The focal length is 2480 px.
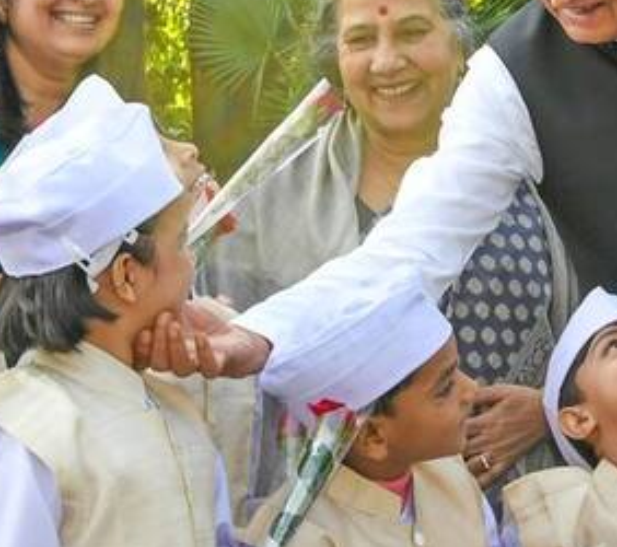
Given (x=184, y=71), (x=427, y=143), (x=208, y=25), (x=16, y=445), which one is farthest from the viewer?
(x=184, y=71)

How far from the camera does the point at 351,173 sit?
4958mm

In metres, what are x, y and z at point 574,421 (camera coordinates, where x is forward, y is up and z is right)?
(4.38, -0.26, 0.47)

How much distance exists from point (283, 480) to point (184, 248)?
0.82m

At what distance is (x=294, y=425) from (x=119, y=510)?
58cm

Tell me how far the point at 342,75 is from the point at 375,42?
10 cm

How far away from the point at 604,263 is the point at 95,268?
124cm

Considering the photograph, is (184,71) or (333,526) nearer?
(333,526)

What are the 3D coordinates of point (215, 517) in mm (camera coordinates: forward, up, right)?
(3779, -373, -142)

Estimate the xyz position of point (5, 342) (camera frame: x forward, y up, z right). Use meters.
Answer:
(3.71, -0.10, -0.45)

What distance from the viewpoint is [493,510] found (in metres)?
4.66

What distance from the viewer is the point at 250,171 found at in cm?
427

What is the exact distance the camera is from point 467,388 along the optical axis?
160 inches

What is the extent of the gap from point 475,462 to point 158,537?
1.10m

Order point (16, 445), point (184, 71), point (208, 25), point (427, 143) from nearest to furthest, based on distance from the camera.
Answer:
point (16, 445)
point (427, 143)
point (208, 25)
point (184, 71)

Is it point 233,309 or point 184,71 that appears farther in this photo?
point 184,71

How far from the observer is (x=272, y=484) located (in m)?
4.61

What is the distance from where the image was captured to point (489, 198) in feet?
14.8

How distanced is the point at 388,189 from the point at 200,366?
131 cm

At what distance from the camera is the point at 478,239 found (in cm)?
457

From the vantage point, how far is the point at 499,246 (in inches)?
188

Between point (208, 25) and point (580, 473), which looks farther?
point (208, 25)

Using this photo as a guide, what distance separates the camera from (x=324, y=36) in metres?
5.11
